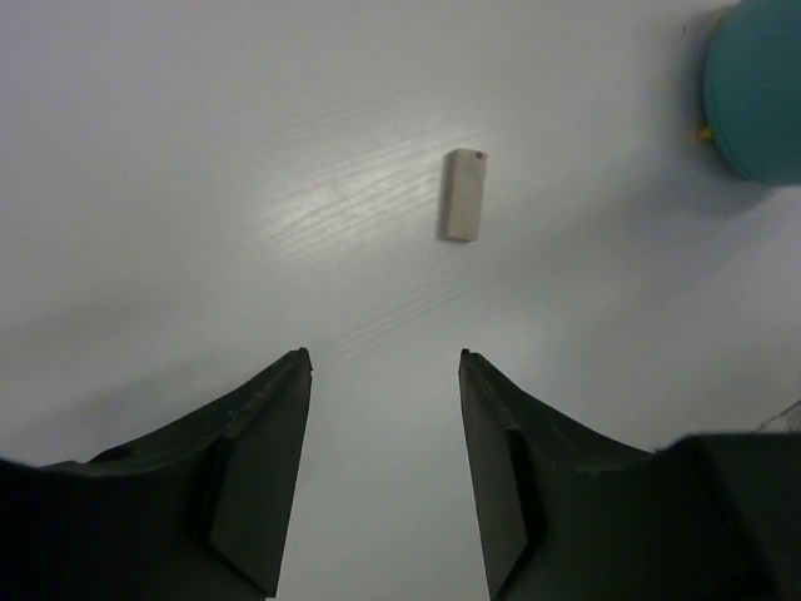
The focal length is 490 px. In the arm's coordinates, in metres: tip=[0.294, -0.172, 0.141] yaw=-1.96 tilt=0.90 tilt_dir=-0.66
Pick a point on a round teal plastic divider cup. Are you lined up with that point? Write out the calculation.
Round teal plastic divider cup: at (752, 74)
Spot straight below the gripper: (313, 330)
Error right in the picture ≈ 0.273 m
Error up in the picture ≈ 0.160 m
Picture right, in the arm's axes = (cos(yaw), sin(yaw)) = (cos(-1.96), sin(-1.96)) = (-0.379, -0.925)
Picture up, in the arm's axes = (-sin(yaw), cos(yaw)) = (0.925, -0.379)
Move = error right × picture right + error up × picture up = 0.273 × (-0.379, -0.925) + 0.160 × (0.925, -0.379) = (0.045, -0.313) m
New position = tip + move = (0.294, -0.172) + (0.045, -0.313) = (0.339, -0.485) m
Distance to move = √(0.045² + (-0.313)²) = 0.316 m
Lined up (within 0.02 m)? 0.316 ≥ 0.02, so no
